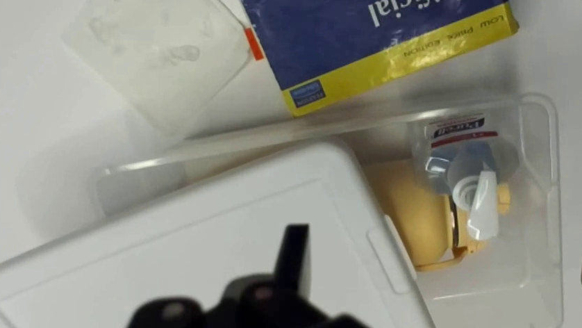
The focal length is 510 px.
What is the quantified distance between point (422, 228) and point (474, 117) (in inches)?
3.63

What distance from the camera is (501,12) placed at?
1.176 ft

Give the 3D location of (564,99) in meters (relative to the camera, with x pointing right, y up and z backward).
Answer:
(0.236, 0.056, -0.418)

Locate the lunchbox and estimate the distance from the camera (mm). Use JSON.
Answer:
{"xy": [544, 294], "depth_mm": 405}

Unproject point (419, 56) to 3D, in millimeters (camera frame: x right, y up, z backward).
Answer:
(97, 81, -379)

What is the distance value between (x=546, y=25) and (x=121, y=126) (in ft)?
1.244

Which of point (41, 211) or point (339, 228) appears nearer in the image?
point (339, 228)

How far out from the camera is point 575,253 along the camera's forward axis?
47.2 cm

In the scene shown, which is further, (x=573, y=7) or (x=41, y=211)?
(x=41, y=211)

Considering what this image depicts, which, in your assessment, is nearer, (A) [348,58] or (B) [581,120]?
(A) [348,58]

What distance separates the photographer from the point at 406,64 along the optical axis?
38.3 cm

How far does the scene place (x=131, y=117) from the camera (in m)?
0.482

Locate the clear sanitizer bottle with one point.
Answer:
[465,142]

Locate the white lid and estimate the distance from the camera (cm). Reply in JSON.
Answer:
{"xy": [180, 260], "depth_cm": 38.1}

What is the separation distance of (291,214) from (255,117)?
0.138 meters

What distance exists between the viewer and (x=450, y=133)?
35.0 cm

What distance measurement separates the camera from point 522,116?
35.6 cm

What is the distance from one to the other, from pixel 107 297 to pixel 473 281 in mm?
328

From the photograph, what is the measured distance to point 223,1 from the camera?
1.415ft

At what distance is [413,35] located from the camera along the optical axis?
0.375 meters
